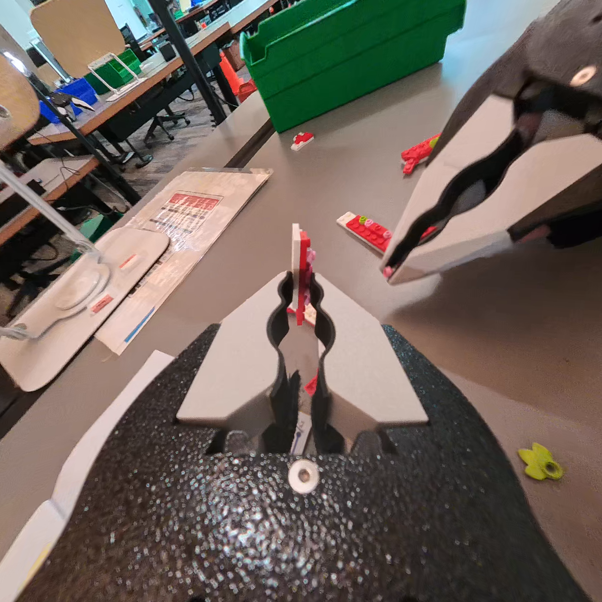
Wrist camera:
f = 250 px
(1) Is the spot at pixel (58, 500) less than 9.2 cm away from where the picture was taken?
Solution: No
(2) What's the camera depth reading for the spot at pixel (129, 160)? Answer in cm. No need to be exact. Number only.
Solution: 339
(3) the spot at pixel (536, 25) or the spot at pixel (522, 246) nearer to camera
Solution: spot at pixel (536, 25)
(4) Distance between the spot at pixel (129, 160) and the spot at pixel (522, 246) please
Answer in cm. No need to be exact. Number only.
Solution: 444
(5) the depth at the spot at pixel (366, 39)? Answer in cm. No need to be exact. Number only.
Solution: 34
(6) What distance is there between the spot at pixel (231, 432) and the spot at pixel (536, 25)? Answer in cm. No need to be exact. Number only.
Solution: 21
(7) Nearer to camera: the spot at pixel (155, 222), or the spot at pixel (231, 432)?
Solution: spot at pixel (231, 432)
